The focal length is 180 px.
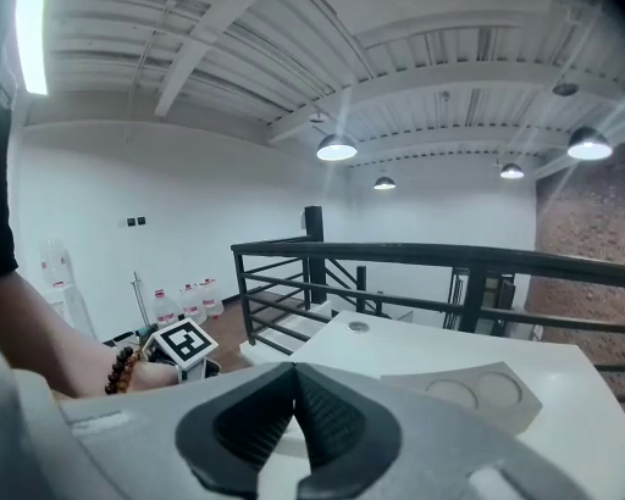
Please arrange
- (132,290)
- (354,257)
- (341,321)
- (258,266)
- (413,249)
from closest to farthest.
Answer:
(341,321)
(413,249)
(354,257)
(132,290)
(258,266)

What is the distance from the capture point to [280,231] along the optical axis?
11.852 ft

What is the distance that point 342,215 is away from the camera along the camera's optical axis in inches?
226.50

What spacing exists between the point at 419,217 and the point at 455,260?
567.8 centimetres

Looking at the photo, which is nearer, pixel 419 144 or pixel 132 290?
pixel 132 290

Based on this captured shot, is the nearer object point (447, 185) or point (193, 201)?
point (193, 201)

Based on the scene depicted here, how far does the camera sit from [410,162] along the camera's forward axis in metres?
5.319

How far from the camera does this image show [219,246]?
8.450ft

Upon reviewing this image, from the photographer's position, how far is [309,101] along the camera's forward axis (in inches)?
86.81

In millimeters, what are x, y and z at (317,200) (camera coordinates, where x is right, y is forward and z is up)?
(146, 4651, 1251)

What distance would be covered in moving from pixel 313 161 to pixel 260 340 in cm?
425.7

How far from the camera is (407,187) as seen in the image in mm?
5497

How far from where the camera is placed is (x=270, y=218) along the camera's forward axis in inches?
133.49

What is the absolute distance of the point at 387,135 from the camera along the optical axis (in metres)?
3.916

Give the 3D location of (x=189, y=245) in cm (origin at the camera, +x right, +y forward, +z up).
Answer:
(-166.4, 221.8, 9.0)

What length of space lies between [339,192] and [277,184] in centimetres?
260.7

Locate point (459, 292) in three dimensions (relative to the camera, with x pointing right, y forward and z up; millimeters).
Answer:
(4566, 4863, -1177)

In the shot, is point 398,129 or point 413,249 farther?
point 398,129

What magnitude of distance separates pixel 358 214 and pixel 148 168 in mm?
5989

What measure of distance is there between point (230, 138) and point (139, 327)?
3051mm

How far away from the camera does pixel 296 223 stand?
4011 mm

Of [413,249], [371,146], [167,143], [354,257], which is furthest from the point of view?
[371,146]

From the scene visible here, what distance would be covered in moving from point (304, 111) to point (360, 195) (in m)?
4.127
